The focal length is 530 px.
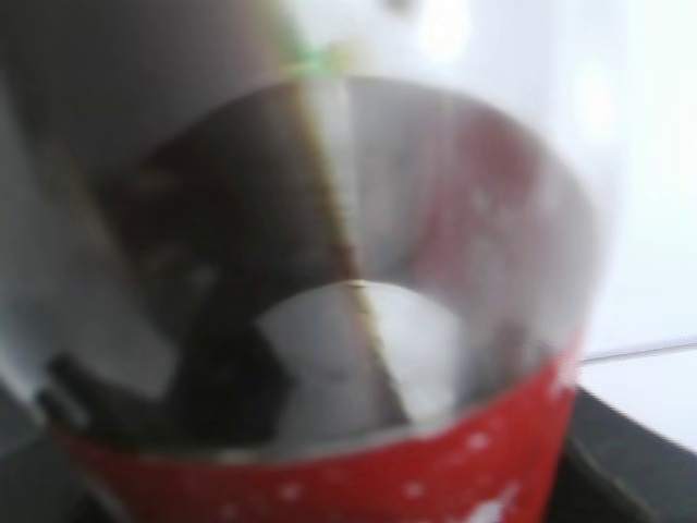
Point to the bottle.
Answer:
(359, 295)

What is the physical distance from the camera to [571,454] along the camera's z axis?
67 millimetres

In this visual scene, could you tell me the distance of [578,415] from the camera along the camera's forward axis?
77 millimetres

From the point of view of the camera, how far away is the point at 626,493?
0.057 meters
